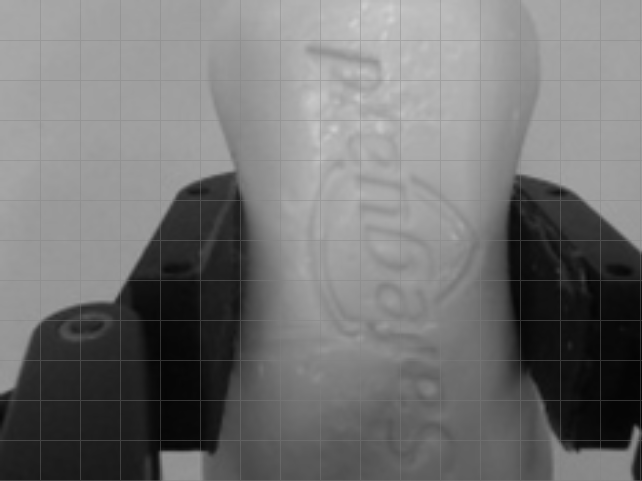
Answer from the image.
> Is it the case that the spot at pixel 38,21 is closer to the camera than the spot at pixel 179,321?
no
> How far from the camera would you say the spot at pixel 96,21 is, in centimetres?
19.8cm
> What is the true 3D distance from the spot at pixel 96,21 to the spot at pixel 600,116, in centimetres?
16.1cm
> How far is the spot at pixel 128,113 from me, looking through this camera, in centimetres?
19.3cm
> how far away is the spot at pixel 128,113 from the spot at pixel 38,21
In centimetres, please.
4.4cm
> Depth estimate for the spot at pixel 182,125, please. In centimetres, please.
19.2cm
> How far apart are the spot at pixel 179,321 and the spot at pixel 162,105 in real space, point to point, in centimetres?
13.3cm
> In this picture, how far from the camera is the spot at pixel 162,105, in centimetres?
19.3cm
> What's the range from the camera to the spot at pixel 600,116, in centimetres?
19.2cm
